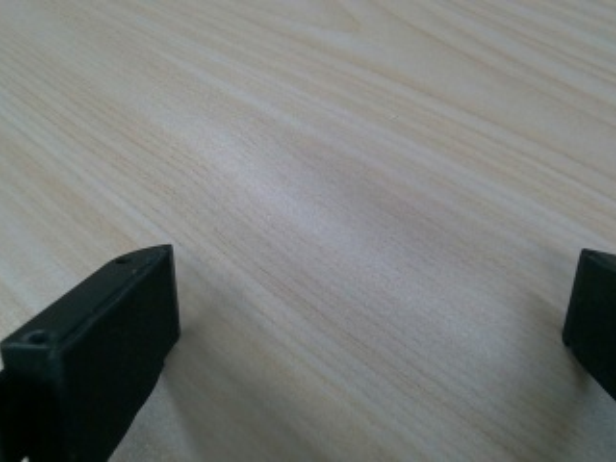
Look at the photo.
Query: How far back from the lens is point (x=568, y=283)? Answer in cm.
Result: 10.4cm
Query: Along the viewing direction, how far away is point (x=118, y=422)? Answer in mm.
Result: 64mm
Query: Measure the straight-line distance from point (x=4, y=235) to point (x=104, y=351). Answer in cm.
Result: 7.8cm
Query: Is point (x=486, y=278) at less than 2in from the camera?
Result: nope
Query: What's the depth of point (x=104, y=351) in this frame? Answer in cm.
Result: 6.2cm
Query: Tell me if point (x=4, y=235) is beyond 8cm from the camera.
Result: yep
